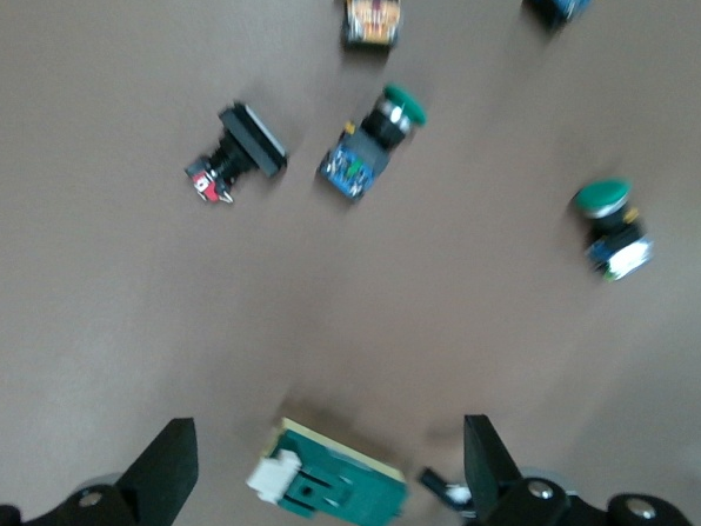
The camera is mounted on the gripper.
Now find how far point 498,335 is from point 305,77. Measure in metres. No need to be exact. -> 0.26
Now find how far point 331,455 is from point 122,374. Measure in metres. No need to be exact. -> 0.17
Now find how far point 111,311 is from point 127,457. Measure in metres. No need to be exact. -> 0.12
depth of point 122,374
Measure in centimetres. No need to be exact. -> 33
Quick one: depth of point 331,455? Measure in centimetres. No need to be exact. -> 36
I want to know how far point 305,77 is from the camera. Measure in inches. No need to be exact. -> 12
